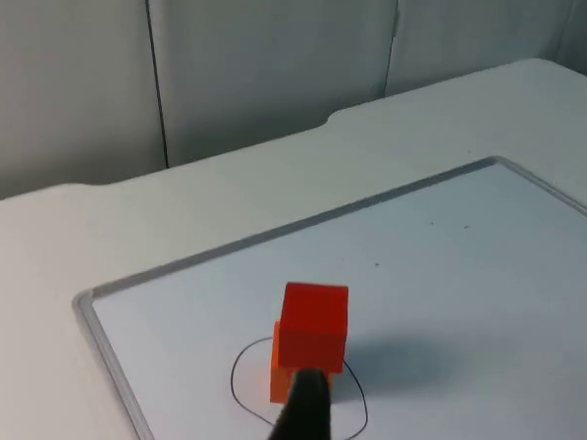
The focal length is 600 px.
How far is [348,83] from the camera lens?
987 millimetres

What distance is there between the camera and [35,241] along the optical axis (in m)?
0.675

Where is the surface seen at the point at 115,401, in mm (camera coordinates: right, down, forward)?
(-148, 150, 498)

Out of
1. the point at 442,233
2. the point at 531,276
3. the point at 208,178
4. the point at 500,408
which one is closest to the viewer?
the point at 500,408

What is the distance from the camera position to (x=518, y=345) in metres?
0.560

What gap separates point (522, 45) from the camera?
115.4 centimetres

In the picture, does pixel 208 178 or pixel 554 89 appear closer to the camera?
pixel 208 178

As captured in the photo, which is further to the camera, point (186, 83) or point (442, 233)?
point (186, 83)

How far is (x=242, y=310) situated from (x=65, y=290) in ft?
0.601

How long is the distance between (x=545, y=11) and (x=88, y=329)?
99.6cm

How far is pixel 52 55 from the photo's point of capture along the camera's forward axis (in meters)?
0.718

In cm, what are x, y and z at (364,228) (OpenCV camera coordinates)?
(8.3, 1.0, 70.2)

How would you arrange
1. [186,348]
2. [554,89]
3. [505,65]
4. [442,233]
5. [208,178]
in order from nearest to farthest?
[186,348] → [442,233] → [208,178] → [554,89] → [505,65]

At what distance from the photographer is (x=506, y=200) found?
2.482 ft

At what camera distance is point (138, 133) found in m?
0.831

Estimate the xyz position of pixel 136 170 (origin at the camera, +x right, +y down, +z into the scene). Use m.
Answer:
(-0.223, -0.071, 0.863)

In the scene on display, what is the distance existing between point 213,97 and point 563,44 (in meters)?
0.746

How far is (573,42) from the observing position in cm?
118.2

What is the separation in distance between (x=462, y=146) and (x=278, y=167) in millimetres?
276

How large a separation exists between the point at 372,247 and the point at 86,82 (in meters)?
0.408

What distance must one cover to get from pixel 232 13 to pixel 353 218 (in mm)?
323

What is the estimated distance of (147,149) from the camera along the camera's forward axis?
2.799 ft

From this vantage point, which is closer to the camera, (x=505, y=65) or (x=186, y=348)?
(x=186, y=348)
